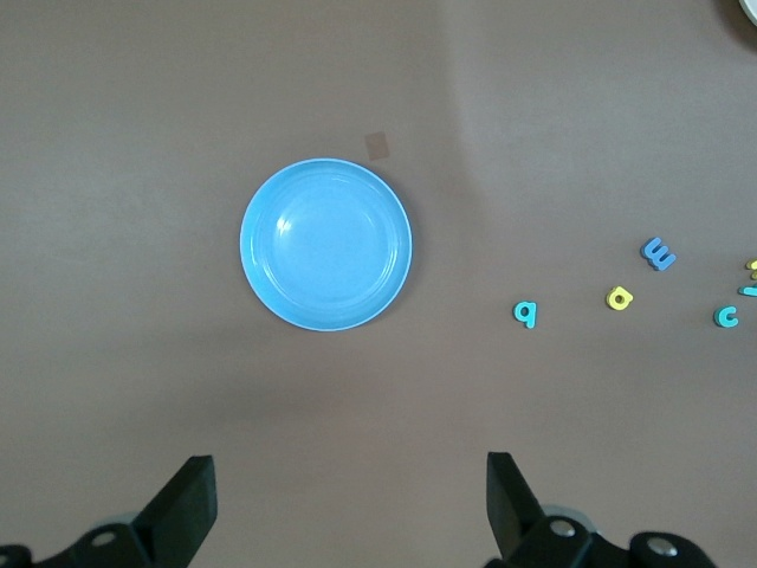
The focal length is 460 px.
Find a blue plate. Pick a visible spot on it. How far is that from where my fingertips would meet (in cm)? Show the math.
Where the fingertips would meet: at (353, 462), depth: about 16.4 cm
Blue plate: at (324, 239), depth: about 54.3 cm
Forward = object depth - fingertip depth = 54.3 - 16.4 = 37.9 cm
Right of the fingertips: about -5.8 cm
Down from the fingertips: about -12.1 cm
Straight-line distance = sqrt(forward^2 + right^2 + down^2) = sqrt(37.9^2 + (-5.8)^2 + (-12.1)^2) = 40.2 cm
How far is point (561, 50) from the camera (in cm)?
51.0
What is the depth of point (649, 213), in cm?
53.2
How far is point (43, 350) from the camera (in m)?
0.58
